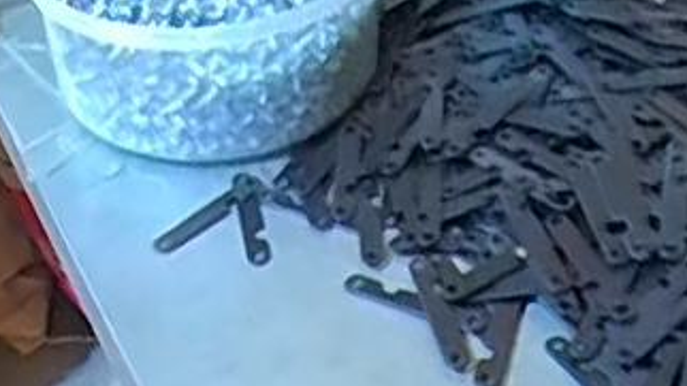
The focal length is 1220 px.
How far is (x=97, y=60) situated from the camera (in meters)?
0.486

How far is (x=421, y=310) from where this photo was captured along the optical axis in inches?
16.88

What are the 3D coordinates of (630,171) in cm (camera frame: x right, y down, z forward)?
(10.4, -0.8, 45.4)

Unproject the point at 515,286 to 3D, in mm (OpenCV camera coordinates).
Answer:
(59, 32, 428)

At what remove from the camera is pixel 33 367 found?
159.8 centimetres

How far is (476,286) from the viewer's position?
0.429m

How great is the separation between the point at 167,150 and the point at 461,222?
0.404 ft

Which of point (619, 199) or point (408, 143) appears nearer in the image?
point (619, 199)

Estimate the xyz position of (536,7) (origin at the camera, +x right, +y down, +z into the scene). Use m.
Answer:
(0.085, -0.082, 0.547)

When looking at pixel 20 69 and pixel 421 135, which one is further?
pixel 20 69

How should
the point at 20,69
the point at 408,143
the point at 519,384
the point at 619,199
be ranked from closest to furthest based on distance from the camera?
the point at 519,384 < the point at 619,199 < the point at 408,143 < the point at 20,69

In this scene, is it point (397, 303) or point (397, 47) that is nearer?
point (397, 303)

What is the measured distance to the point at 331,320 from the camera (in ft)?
1.415

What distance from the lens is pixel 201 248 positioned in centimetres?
46.0

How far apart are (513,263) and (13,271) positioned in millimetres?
1232

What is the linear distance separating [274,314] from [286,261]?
2.6cm

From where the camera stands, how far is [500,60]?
0.523 meters

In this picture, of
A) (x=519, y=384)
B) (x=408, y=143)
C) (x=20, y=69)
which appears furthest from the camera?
(x=20, y=69)

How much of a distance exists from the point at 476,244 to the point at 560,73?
105 millimetres

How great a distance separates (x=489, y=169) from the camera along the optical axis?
0.471 meters

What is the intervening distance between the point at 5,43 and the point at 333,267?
8.91 inches

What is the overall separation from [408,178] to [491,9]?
0.113 meters

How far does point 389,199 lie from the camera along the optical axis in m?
0.469
